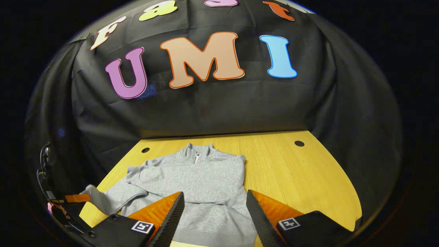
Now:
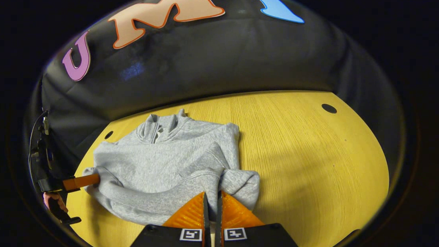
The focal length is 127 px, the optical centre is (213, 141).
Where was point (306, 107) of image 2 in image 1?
[283, 143]
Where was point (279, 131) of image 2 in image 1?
[264, 157]
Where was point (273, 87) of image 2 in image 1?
[265, 130]
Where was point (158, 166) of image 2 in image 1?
[202, 172]
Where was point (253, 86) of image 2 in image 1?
[253, 129]
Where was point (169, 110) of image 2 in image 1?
[198, 140]
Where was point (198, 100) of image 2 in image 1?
[218, 136]
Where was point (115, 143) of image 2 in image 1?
[161, 158]
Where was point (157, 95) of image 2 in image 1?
[191, 129]
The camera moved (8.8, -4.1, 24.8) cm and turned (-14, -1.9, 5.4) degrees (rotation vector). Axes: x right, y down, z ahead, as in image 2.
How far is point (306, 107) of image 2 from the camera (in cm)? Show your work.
Match in image 1: (283, 143)
Lens distortion: too large to triangulate
Estimated depth ~ 28.3 cm
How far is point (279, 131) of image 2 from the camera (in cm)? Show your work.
Match in image 1: (264, 157)
Lens distortion: too large to triangulate
Estimated depth ~ 24.0 cm
